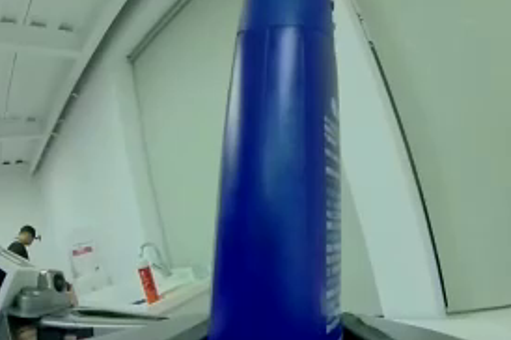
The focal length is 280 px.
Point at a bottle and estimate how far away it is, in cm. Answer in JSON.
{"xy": [275, 337], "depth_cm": 6.2}
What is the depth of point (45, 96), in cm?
267.6
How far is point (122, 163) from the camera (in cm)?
204.6
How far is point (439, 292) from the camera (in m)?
0.966
